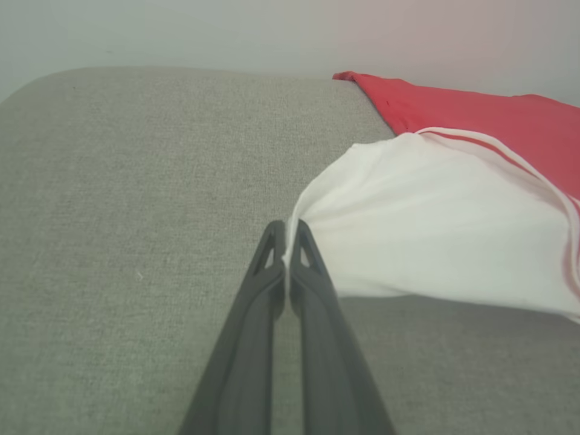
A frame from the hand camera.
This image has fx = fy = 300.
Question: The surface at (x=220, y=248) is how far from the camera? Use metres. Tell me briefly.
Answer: The surface at (x=220, y=248) appears at a camera distance of 0.188 metres.

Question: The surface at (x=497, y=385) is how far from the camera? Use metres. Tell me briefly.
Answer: The surface at (x=497, y=385) appears at a camera distance of 0.154 metres.

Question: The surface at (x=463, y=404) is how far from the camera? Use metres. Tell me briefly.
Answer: The surface at (x=463, y=404) appears at a camera distance of 0.148 metres.

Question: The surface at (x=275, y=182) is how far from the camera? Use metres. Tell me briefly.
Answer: The surface at (x=275, y=182) appears at a camera distance of 0.224 metres.

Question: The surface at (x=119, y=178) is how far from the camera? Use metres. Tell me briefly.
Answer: The surface at (x=119, y=178) appears at a camera distance of 0.218 metres.

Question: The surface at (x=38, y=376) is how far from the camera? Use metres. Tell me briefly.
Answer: The surface at (x=38, y=376) appears at a camera distance of 0.143 metres.

